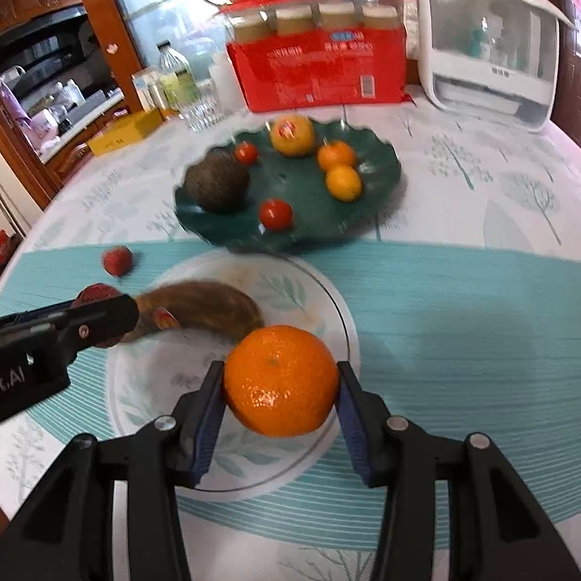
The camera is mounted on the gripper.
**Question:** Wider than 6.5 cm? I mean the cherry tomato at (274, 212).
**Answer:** No

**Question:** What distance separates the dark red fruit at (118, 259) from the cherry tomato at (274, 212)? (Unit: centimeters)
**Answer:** ~16.5 cm

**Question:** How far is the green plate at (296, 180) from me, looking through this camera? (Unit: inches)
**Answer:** 11.5 in or so.

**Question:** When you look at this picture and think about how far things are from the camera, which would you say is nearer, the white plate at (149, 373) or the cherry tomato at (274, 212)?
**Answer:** Should be the white plate.

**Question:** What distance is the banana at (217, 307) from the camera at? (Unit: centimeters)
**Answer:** Maybe 19.3 cm.

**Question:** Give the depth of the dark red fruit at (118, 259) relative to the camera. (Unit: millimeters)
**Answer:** I'd say 258 mm.

